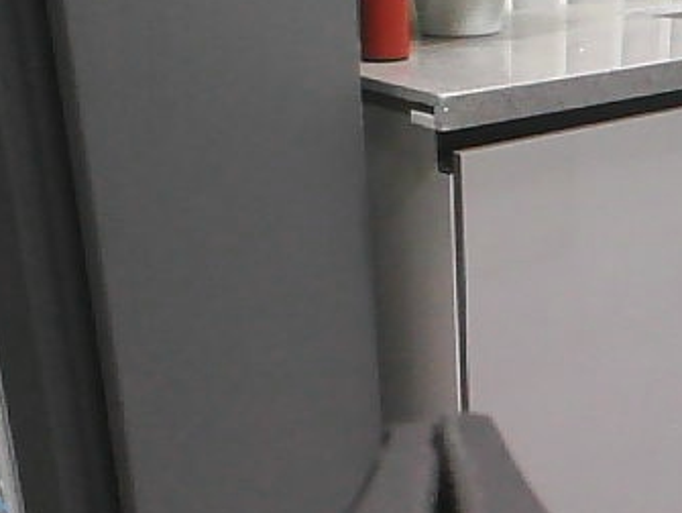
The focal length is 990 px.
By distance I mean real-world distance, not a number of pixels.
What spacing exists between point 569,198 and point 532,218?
0.063 meters

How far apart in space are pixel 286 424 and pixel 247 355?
4.06 inches

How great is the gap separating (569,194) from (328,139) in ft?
1.100

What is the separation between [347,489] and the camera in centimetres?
110.3

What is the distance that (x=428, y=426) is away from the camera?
0.107 meters

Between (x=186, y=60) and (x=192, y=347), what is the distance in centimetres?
24.5

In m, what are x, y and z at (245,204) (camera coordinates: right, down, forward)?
(-0.086, -0.047, 0.909)

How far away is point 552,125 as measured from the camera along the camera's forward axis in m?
1.172

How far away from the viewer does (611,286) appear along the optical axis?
126.6 centimetres

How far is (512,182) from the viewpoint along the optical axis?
1130 mm

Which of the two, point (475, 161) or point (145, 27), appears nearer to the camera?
point (145, 27)

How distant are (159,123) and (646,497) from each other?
950mm

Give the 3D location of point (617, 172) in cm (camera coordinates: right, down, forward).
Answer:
(34.8, -10.6, 122.5)

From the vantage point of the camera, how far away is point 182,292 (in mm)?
854

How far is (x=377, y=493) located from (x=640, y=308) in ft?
4.189

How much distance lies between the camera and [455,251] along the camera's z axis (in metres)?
1.111

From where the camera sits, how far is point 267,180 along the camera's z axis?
93.4cm

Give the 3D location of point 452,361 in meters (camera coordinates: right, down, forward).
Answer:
(0.132, 0.124, 1.174)

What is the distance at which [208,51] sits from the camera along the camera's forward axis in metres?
0.832
